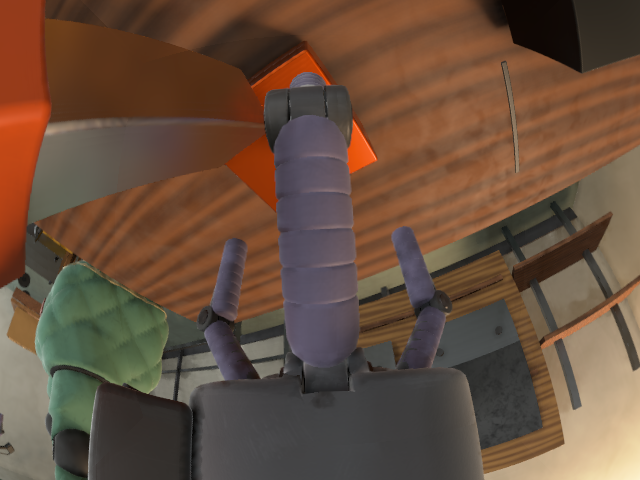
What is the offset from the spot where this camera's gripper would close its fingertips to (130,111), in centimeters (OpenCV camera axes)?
(-3.6, -0.6, -9.3)

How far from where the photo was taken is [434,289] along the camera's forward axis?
0.406ft

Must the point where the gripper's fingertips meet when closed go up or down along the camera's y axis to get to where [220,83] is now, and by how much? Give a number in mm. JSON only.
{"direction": "up", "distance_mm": 34}

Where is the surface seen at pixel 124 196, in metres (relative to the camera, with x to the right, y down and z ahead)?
(-0.236, -0.053, 0.251)

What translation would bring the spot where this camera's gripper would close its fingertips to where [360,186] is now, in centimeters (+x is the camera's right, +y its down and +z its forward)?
(4.5, -3.7, 14.0)

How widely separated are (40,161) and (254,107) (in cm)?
8.1

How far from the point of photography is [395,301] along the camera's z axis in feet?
5.511

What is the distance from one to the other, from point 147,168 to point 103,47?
38 millimetres

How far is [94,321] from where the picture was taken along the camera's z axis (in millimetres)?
398

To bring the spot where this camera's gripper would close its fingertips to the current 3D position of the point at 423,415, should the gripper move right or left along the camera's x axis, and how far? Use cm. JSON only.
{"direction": "right", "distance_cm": 2.0}

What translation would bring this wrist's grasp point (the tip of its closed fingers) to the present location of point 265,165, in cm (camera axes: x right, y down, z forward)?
(-3.5, -3.1, 4.0)

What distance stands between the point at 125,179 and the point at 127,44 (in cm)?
3.8

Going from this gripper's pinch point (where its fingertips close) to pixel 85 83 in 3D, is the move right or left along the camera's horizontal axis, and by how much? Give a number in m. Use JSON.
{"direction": "left", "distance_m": 0.042}

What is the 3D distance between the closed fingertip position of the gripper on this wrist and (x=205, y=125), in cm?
7.6

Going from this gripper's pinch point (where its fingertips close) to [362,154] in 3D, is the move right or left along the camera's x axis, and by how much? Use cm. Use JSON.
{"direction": "right", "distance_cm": 3.1}

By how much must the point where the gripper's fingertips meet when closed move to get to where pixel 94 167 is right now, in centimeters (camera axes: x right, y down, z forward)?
(-4.8, 0.4, -9.0)

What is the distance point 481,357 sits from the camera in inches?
44.70

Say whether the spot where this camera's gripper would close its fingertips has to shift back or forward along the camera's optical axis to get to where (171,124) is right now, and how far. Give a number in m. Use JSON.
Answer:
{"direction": "back", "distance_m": 0.081}

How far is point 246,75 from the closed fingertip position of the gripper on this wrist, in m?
0.133

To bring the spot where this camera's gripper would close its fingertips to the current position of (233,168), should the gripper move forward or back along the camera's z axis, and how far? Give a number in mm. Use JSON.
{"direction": "forward", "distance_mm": 39}
